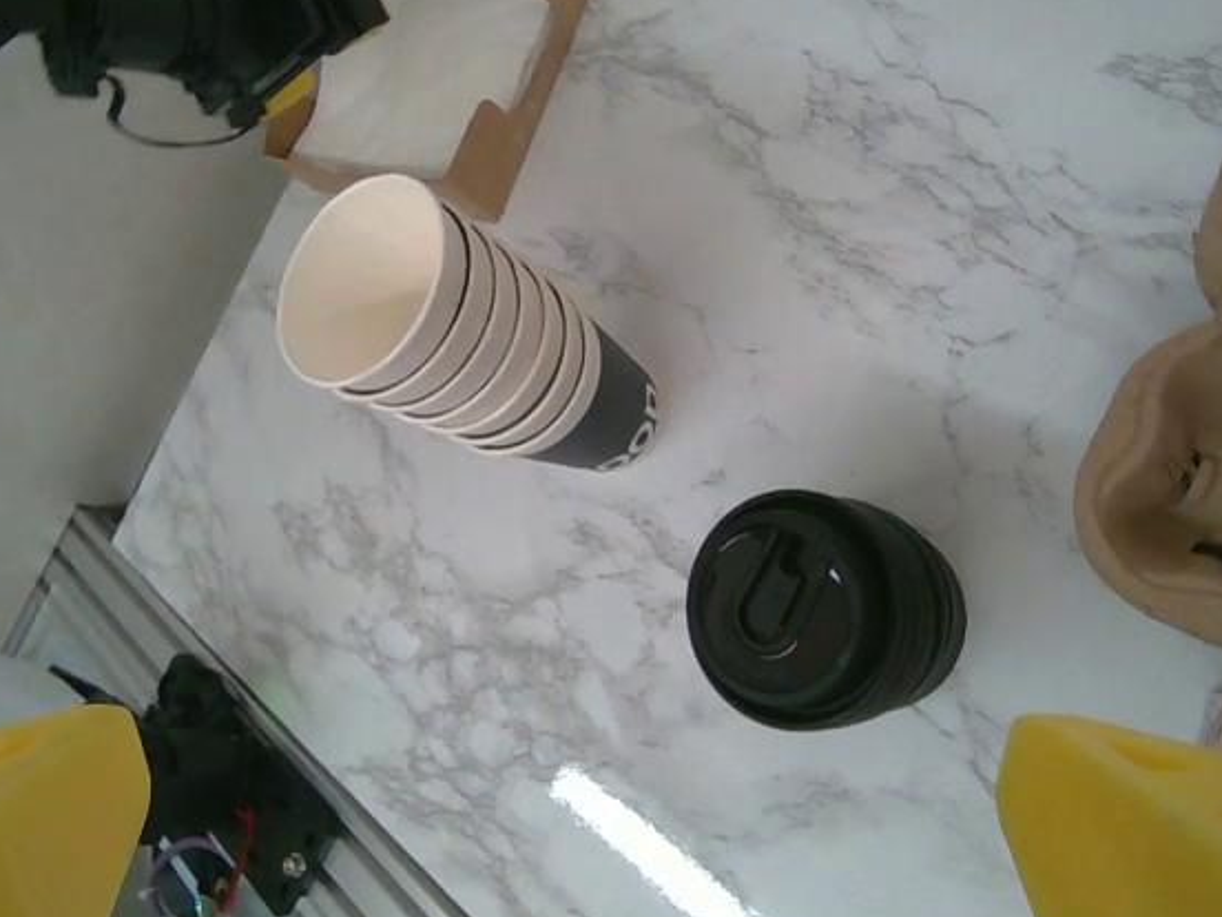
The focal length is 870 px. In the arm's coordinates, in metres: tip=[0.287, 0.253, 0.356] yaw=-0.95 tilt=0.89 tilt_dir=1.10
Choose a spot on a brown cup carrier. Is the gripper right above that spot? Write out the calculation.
Brown cup carrier: pixel (1174, 497)
Going straight down, the gripper lands at: (967, 728)
Gap right in the picture ≈ 0.087 m
Gap up in the picture ≈ 0.083 m
Picture right, in the arm's axes = (cos(yaw), sin(yaw)) = (cos(-0.95), sin(-0.95)) = (0.582, -0.813)
Picture up, in the arm's axes = (-sin(yaw), cos(yaw)) = (0.813, 0.582)
Move = gap right × picture right + gap up × picture up = 0.087 × (0.582, -0.813) + 0.083 × (0.813, 0.582) = (0.118, -0.022) m
New position = tip + move = (0.287, 0.253) + (0.118, -0.022) = (0.405, 0.231) m
Length of the move = √(0.118² + (-0.022)²) = 0.120 m
Lined up (within 0.02 m)? 0.120 ≥ 0.02, so no
